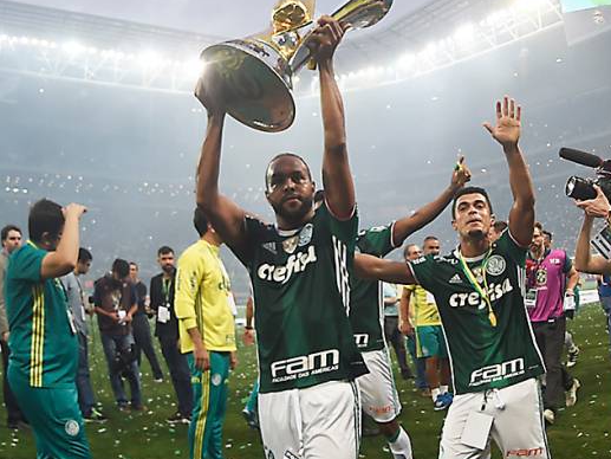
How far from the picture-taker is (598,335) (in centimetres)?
1355

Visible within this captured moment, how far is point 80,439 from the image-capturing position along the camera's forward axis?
4.73 metres

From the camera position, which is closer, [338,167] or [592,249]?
[338,167]

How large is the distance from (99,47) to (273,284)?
3800 centimetres

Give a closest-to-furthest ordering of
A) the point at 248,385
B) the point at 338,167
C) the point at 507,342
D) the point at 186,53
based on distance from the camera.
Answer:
1. the point at 338,167
2. the point at 507,342
3. the point at 248,385
4. the point at 186,53

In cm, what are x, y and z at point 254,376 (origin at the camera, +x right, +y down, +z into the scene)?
(-83, 243, 1281)

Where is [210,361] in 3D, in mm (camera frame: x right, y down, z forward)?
(-736, 1036, 6119)

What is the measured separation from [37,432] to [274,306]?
2156mm

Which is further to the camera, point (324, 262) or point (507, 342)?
point (507, 342)

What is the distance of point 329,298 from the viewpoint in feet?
11.4

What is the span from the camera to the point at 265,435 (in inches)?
136

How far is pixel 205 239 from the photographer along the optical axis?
6457 millimetres

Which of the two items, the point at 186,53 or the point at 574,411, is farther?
the point at 186,53

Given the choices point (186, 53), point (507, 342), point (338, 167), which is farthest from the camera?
point (186, 53)

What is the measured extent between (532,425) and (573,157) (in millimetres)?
1494

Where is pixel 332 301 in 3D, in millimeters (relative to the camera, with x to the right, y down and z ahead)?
(125, 323, 3468)

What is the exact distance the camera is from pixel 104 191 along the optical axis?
161ft

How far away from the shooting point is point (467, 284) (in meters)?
4.41

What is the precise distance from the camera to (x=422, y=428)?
821 cm

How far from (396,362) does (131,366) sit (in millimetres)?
5677

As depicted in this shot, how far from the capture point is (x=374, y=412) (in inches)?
234

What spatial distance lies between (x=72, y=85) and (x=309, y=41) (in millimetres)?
47564

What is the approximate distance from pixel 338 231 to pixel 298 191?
0.85ft
